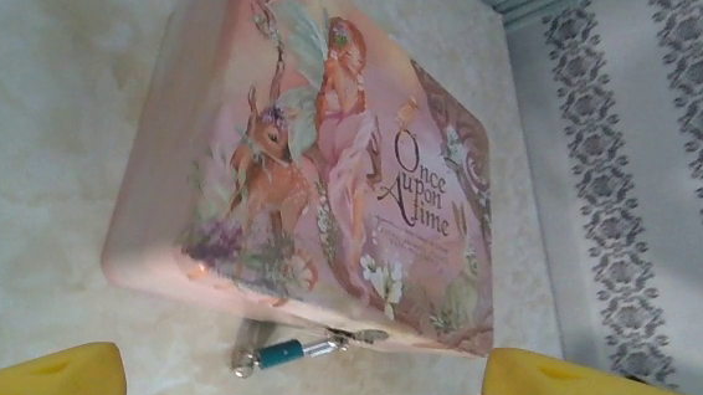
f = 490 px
[request] Left/right offset of the pink box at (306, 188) with respect to the end effector in centimetres? Just the number. Count right as positive.
[reply] +0.1
[request] how far ahead of the gripper tips is the pink box along its axis
(in centimetres) Just the number.
[reply] 13.7
